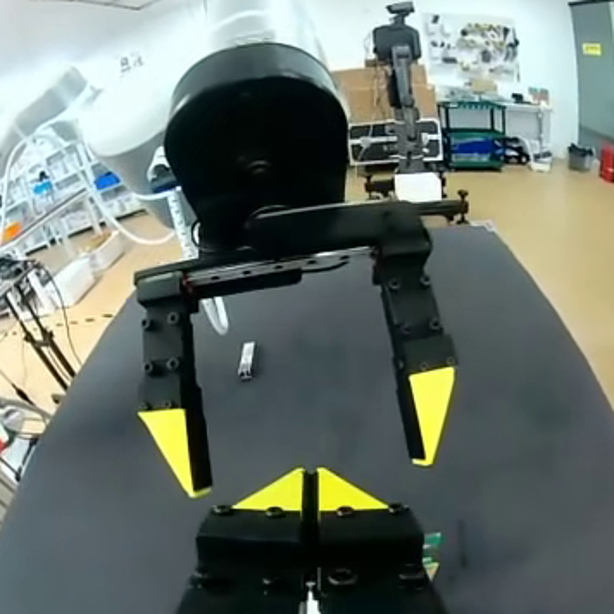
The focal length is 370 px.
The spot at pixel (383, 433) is zero centimetres above the work surface.
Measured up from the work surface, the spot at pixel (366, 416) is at zero centimetres.
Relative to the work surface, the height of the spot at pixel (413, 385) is seventeen centimetres.
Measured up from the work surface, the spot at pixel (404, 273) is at nineteen centimetres.
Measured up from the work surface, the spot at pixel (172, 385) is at eighteen centimetres.
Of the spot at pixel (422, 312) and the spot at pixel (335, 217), the spot at pixel (422, 312) is lower.
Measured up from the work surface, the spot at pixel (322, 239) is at twenty-one centimetres.
